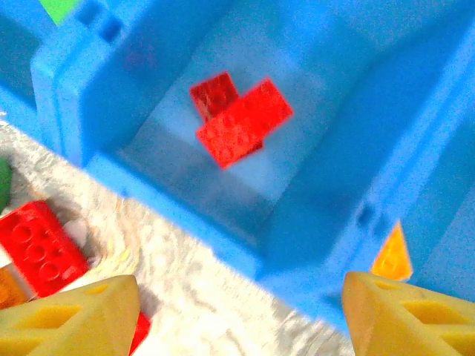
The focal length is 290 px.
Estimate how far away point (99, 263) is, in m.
0.226
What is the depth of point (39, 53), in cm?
11.5
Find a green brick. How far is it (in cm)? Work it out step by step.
Position in the image: (5, 172)
Opposite edges: (5, 160), (5, 205)
Apparent span = 205 - 160 = 45 px
Actual span ≈ 3.3 cm
Depth = focal length * actual span / apparent span = 290 * 3.3 / 45 = 21.3 cm
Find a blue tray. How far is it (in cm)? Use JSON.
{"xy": [373, 74], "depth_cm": 23.5}
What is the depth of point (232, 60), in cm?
23.8
